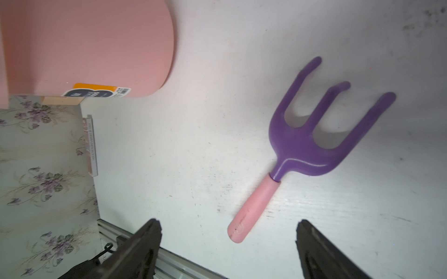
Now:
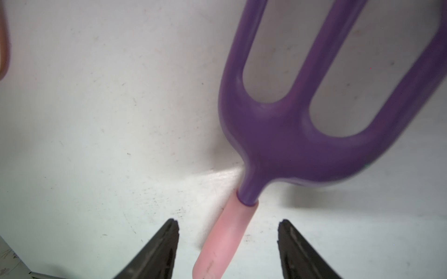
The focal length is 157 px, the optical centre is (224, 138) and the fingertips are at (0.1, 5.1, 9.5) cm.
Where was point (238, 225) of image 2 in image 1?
[267, 193]
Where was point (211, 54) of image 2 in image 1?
[270, 100]
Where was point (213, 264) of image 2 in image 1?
[245, 218]
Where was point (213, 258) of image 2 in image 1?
[246, 213]
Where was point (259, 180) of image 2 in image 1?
[284, 167]
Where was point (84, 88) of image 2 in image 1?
[198, 103]
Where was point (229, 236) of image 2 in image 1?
[260, 199]
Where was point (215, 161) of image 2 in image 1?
[259, 156]
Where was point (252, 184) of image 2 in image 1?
[280, 169]
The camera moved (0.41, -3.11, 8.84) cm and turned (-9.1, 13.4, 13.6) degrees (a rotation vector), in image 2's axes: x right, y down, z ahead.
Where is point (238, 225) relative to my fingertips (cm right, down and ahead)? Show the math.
Match in image 1: (267, 193)
Lens distortion: small
Corrected for the turn = (267, 193) rotated by (9.1, -13.4, -13.6) degrees = (237, 158)
Disparity in y = 158 - 225 = -67 px
Pixels from centre = 158 - 138 = 20 px
Depth = (focal length * move down - pixels from centre * move ahead) / disparity = (157 * (-3.11) - 20 * 8.84) / (-67) = (-488.27 - 176.8) / (-67) = -665.07 / (-67) = 9.9 cm
Right of the camera: about 0.9 cm
Down from the camera: about 5.2 cm
From the fingertips = (right, down, depth) - fingertips = (0.9, 5.2, 9.9) - (0.1, 5.1, 9.5) = (0.8, 0.1, 0.4) cm
Would the fingertips close on that exact spot? yes
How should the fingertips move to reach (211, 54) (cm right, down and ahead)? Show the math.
Match in image 1: (270, 100)
Lens distortion: small, but non-square pixels can throw off triangulation
Depth by eye: about 8.5 cm
Right of the camera: about -0.7 cm
Down from the camera: about -4.2 cm
From the fingertips = (right, down, depth) - fingertips = (-0.7, -4.2, 8.5) - (0.1, 5.1, 9.5) = (-0.8, -9.3, -1.0) cm
Would the fingertips close on that exact spot? no
